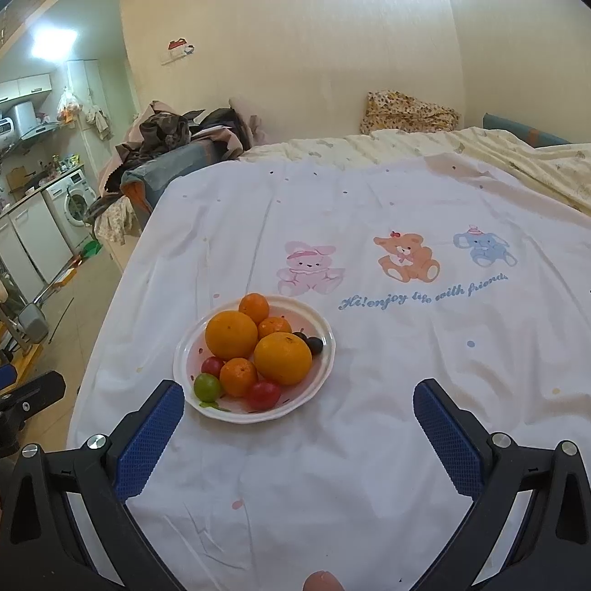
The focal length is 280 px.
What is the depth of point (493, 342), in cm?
27.8
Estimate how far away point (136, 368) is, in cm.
31.9
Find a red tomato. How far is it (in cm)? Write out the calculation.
Position in the image: (265, 393)
Endpoints: (253, 384), (274, 405)
Size in the image = √((274 - 253)² + (405 - 384)²) = 30 px
Physical size ≈ 3.0 cm
Distance = focal length × physical size / size in the image = 280 × 3.0 / 30 = 28.0 cm
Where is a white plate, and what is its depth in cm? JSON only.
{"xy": [192, 352], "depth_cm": 34.3}
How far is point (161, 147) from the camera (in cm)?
76.6
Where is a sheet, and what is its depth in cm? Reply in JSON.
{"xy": [477, 284], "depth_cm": 35.7}
